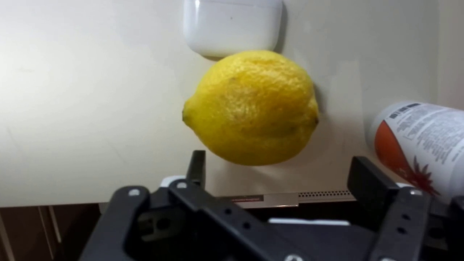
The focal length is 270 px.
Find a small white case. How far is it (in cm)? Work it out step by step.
Position in the image: (232, 29)
Opposite edges: (182, 29), (279, 29)
Apparent span = 279 − 182 = 97 px
True span ≈ 6.0 cm
Depth = focal length × true span ÷ apparent span = 270 × 6.0 ÷ 97 = 16.7 cm
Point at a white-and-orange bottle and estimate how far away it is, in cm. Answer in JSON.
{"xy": [424, 145], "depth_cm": 13.3}
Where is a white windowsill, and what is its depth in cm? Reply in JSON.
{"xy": [91, 127], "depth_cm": 19.5}
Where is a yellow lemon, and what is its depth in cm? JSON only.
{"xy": [252, 108], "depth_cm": 13.2}
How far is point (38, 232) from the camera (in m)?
0.687
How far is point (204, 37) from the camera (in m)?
0.163
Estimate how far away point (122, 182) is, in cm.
20.6
